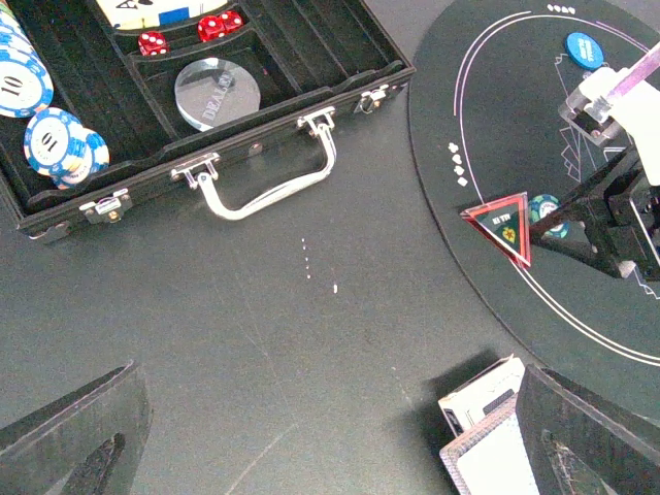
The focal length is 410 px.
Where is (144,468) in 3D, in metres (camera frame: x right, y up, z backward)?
(-0.102, -0.120, -0.220)

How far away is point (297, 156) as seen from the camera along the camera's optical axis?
310mm

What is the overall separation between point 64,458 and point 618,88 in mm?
318

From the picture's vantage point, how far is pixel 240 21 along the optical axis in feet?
1.017

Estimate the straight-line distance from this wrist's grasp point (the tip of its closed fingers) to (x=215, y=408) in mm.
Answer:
171

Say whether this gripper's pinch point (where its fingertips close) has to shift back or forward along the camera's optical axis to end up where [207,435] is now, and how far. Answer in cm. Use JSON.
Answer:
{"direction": "forward", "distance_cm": 13.8}

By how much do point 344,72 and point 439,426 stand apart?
274 millimetres

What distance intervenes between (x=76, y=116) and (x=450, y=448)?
0.308 meters

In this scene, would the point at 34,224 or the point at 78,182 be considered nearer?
the point at 34,224

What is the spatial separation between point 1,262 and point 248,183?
0.155m

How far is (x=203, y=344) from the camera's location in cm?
24.9

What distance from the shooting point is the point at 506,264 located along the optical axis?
32.9 centimetres

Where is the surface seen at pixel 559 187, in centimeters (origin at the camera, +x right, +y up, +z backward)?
(21.3, 5.9, -37.4)

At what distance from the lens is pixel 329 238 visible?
11.61 inches

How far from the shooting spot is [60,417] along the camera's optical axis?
6.9cm

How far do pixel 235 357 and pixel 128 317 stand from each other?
0.069m

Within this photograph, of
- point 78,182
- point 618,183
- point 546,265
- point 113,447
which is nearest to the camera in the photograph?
point 113,447

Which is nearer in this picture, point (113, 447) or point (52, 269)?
point (113, 447)

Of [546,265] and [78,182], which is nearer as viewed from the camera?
[78,182]

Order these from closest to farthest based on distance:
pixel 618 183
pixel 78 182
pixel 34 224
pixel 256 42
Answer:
pixel 34 224, pixel 78 182, pixel 618 183, pixel 256 42

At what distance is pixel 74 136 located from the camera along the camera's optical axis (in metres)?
0.231

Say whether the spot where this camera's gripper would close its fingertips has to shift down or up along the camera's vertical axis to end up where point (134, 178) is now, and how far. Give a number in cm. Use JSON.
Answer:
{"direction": "up", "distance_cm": 7.5}

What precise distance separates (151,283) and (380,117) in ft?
0.737

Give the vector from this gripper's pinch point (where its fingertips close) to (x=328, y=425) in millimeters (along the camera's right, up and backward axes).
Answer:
(-2, -77, -158)

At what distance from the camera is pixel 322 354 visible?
10.52 inches

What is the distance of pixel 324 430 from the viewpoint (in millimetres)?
252

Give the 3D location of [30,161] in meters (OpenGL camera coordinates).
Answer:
(-0.179, 0.053, -0.238)
